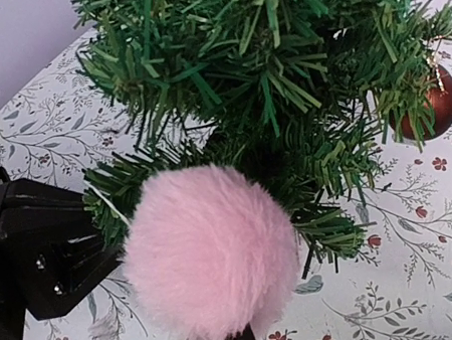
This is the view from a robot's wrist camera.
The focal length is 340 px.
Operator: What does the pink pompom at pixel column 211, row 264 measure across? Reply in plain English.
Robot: Side to side, the width of the pink pompom at pixel column 211, row 264 is about 47 millimeters.
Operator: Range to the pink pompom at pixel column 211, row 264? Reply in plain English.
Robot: The camera is separated from the pink pompom at pixel column 211, row 264 by 75 millimeters.
